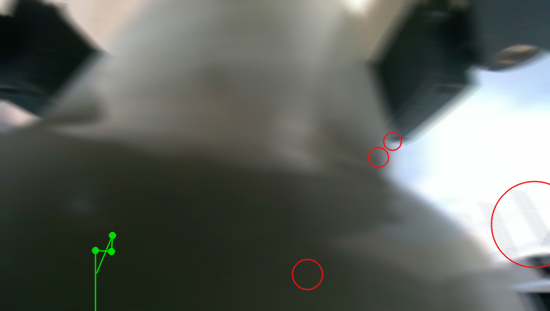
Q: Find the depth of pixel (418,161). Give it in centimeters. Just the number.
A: 22.0
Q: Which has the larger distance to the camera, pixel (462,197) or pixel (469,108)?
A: pixel (462,197)
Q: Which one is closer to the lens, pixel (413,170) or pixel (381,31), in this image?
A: pixel (381,31)
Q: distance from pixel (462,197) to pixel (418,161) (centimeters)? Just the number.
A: 7.7
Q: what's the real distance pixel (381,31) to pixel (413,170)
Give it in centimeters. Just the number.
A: 11.9
